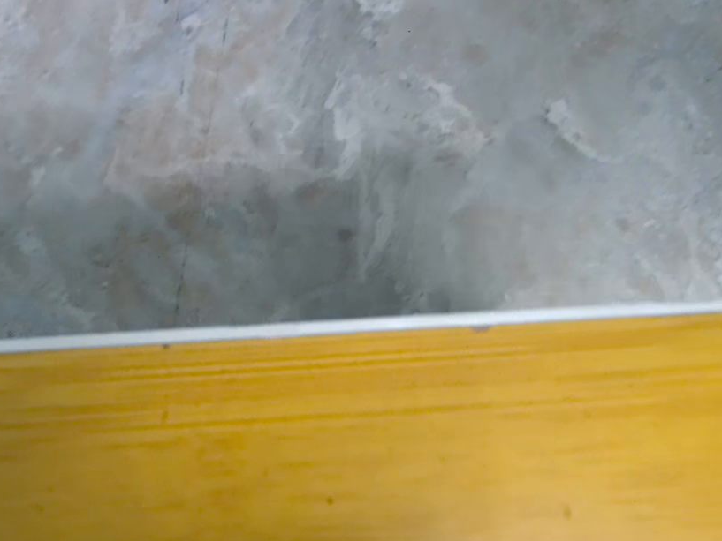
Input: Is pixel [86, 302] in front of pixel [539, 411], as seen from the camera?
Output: Nope.
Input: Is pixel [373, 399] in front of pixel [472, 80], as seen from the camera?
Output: Yep.
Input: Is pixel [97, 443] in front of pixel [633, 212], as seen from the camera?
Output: Yep.
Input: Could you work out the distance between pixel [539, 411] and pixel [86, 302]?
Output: Approx. 13.2cm.
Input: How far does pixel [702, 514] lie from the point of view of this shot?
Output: Approx. 10.4cm.
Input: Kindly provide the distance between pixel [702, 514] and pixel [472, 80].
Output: Approx. 14.0cm.
